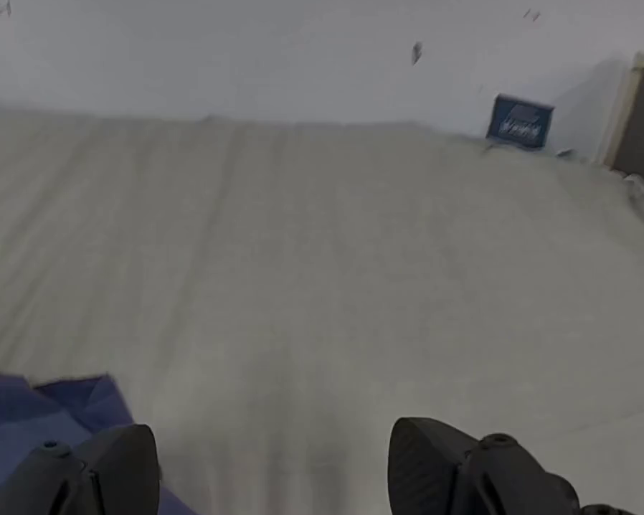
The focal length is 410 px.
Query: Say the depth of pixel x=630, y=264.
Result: About 48.9 cm
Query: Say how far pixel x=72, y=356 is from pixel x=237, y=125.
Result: About 58.4 cm
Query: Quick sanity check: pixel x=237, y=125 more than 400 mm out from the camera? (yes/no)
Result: Yes
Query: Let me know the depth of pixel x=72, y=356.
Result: About 26.6 cm
